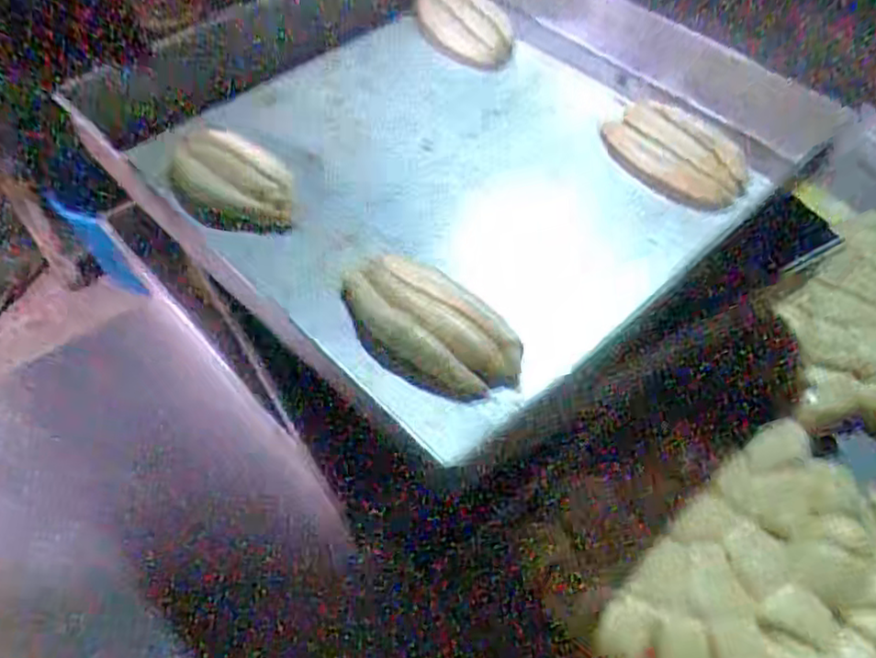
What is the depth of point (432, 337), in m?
0.467
